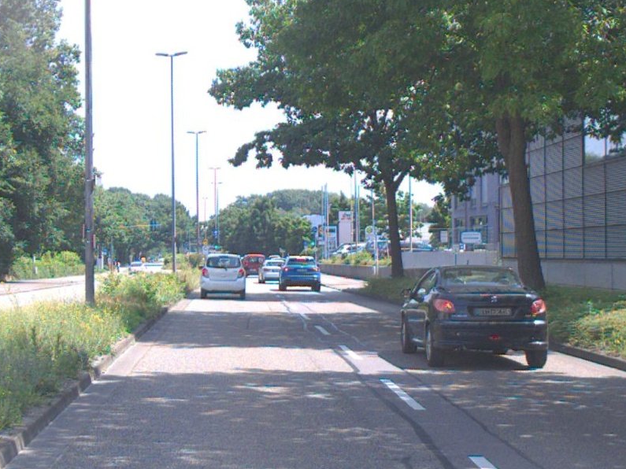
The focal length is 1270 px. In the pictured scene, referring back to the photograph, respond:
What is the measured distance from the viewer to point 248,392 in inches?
589

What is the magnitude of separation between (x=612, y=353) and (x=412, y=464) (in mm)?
10076

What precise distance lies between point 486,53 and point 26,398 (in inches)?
515

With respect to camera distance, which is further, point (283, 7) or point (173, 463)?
point (283, 7)

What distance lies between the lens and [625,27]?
22.9 meters

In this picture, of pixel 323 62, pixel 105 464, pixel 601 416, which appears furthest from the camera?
pixel 323 62

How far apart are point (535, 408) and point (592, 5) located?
46.2ft

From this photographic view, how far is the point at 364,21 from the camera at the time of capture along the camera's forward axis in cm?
2426

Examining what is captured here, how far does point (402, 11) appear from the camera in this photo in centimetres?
2235

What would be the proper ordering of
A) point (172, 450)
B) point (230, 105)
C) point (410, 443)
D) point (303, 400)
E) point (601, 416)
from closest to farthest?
point (172, 450) → point (410, 443) → point (601, 416) → point (303, 400) → point (230, 105)

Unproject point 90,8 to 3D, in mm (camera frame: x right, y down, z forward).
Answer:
(-4139, -4003, 23420)

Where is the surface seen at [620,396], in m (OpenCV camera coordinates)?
(3.58, 1.82, 15.15)

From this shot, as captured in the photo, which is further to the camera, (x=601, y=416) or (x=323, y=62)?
(x=323, y=62)

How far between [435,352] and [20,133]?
64.7 meters

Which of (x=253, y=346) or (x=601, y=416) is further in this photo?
(x=253, y=346)

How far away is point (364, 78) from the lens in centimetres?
2529

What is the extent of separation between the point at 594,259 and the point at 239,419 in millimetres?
36110

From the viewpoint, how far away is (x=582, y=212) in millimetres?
48312

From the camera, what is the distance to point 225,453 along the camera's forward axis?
10.2 metres

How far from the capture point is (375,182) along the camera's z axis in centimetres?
4934

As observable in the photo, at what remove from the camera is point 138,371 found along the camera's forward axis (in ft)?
56.7

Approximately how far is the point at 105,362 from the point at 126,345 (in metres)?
3.53

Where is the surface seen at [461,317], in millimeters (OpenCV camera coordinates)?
(1969, 1053, 17098)
